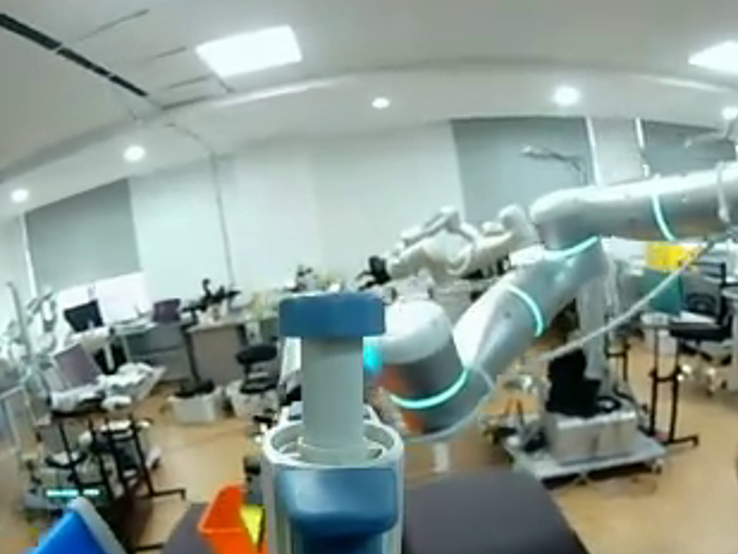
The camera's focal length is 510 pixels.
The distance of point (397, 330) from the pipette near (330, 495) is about 502 millimeters.
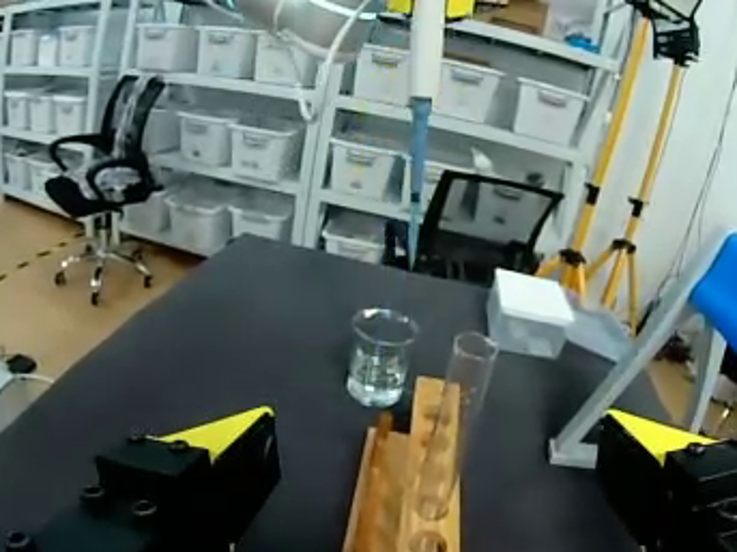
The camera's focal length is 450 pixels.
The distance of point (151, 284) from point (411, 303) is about 1747 millimeters.
